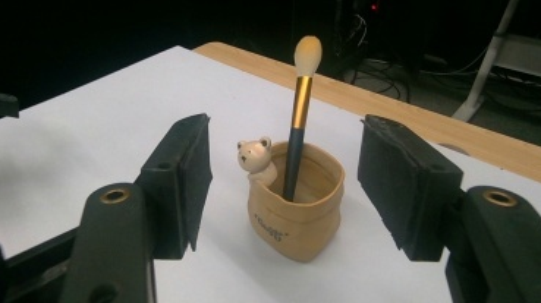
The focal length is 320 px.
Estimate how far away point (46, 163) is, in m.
0.408
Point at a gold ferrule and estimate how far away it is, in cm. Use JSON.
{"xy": [304, 79], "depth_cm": 27.5}
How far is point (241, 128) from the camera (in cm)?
44.0
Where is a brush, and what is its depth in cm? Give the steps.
Pixel: (308, 50)
Edge pixels: (284, 176), (311, 37)
Size in the image = √((311 − 284)² + (176 − 37)²) = 142 px
Physical size ≈ 12.4 cm
Depth = focal length × physical size / size in the image = 320 × 12.4 / 142 = 27.9 cm
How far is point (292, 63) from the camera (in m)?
1.608
